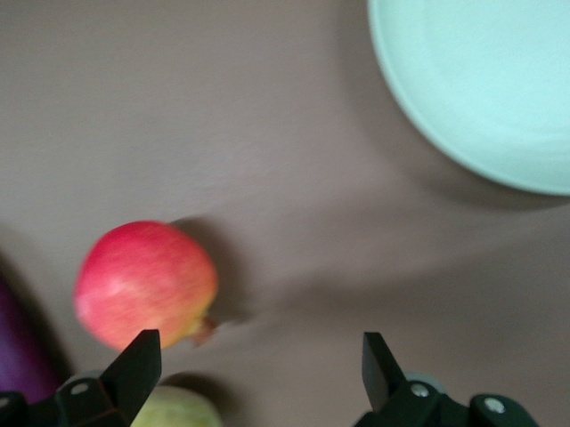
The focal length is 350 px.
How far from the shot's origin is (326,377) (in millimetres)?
251

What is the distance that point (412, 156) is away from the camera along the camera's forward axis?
0.751 ft

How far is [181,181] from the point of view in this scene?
0.842 ft

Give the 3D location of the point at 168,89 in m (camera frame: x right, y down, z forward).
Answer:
(-0.087, -0.092, 0.252)

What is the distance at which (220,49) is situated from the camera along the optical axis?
24.4 centimetres

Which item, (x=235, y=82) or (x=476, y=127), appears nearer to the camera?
(x=476, y=127)

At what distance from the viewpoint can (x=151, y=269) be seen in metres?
0.196

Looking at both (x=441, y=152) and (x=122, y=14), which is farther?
(x=122, y=14)

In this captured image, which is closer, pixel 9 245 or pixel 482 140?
pixel 482 140

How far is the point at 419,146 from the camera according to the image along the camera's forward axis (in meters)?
0.228

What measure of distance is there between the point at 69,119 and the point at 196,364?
0.215 metres

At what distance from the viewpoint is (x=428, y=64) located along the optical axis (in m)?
0.212

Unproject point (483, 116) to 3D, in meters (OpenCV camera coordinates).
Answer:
(0.121, -0.061, 0.212)

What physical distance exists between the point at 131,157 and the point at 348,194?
0.542 feet

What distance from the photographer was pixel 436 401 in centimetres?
9.9

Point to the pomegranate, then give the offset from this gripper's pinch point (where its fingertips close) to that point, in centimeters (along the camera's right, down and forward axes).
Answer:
(146,283), offset (-6.8, -2.1, 2.9)

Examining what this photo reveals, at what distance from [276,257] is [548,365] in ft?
0.639

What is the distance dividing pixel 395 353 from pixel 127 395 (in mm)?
184
